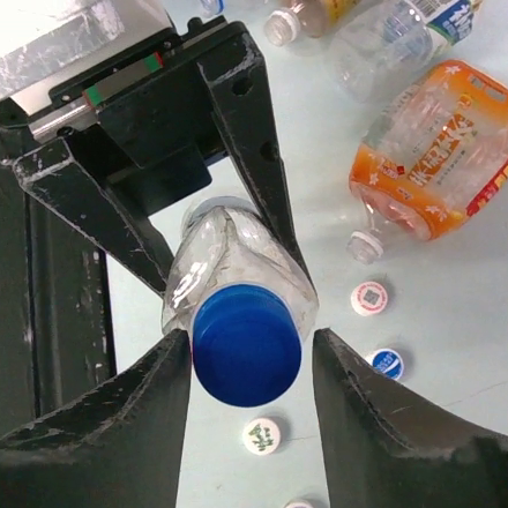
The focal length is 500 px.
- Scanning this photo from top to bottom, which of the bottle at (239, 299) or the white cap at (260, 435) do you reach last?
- the white cap
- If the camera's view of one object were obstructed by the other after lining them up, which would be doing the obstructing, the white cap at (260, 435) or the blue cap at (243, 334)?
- the blue cap
